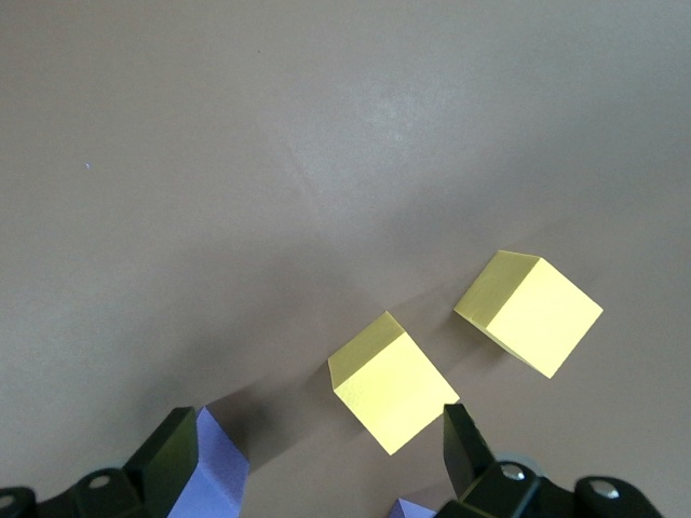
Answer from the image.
Seen from the gripper's frame, the fingertips reach the purple block seen at 212,493 by moving 7.6 centimeters left, 10.3 centimeters down and 9.4 centimeters forward.
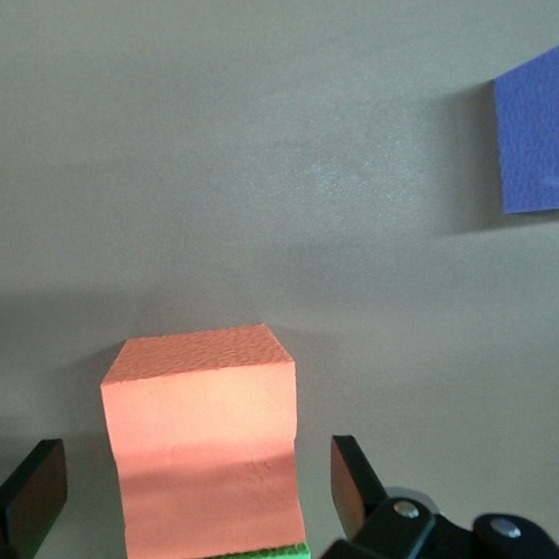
Seen from the gripper's frame, the fingertips reach the orange block seen at 200,402 by moving 0.2 centimeters right, 2.5 centimeters up and 2.2 centimeters back.
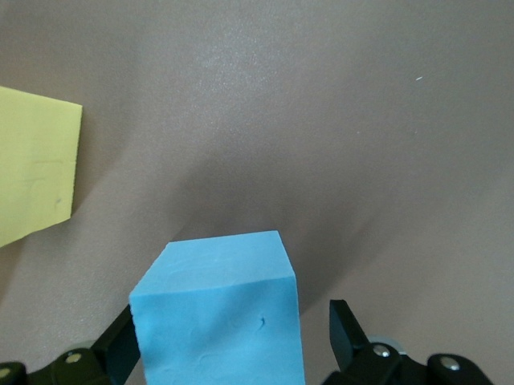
Seen from the gripper's frame, the fingertips reach the light blue block seen at 214,302 by moving 0.5 centimeters left, 2.8 centimeters up and 5.2 centimeters back.
